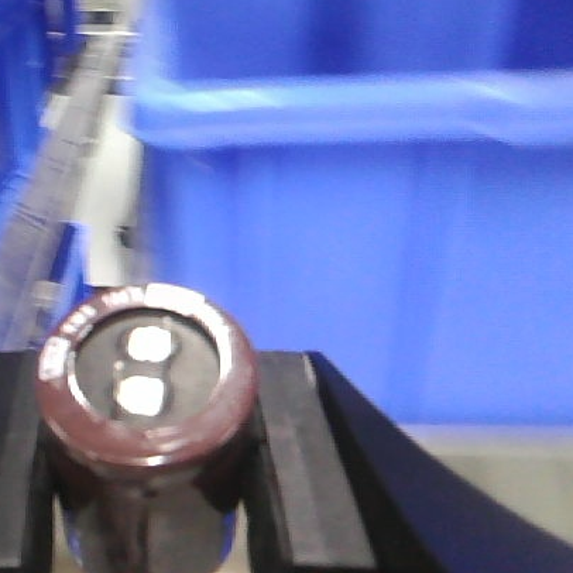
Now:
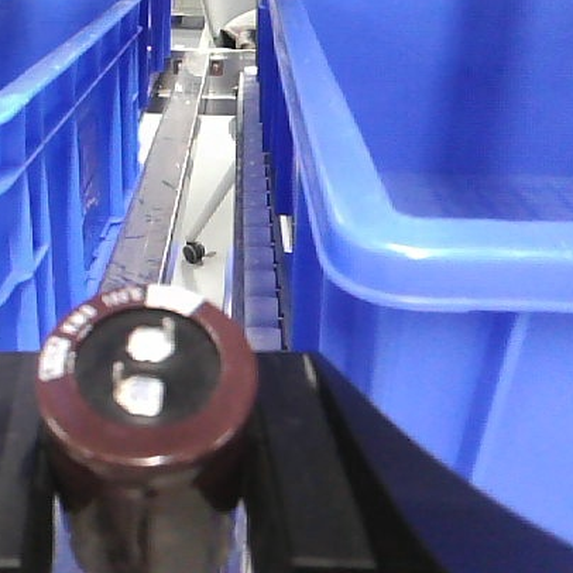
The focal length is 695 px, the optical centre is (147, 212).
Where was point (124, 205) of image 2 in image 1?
[33, 163]
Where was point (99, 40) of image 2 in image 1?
out of view
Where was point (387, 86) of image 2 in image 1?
[260, 49]
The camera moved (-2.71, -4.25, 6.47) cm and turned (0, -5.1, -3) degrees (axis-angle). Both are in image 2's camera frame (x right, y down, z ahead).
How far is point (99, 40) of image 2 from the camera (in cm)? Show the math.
Same point in image 1: out of view, so can't triangulate
Depth ≈ 40.7 cm
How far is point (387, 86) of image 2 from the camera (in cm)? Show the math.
Same point in image 1: (260, 49)
Lens distortion: small
With the camera's turn undone = (260, 49) rotated by (0, 5.1, 3) degrees = (333, 54)
Disparity in x = 333 - 387 = -54 px
Pixels from centre = 333 - 147 = 186 px
Depth = (focal length × move right - pixels from centre × move ahead) / disparity = (695 × (-2.71) - 186 × 6.47) / (-54) = (-1883.45 - 1203.42) / (-54) = -3086.87 / (-54) = 57.2 cm
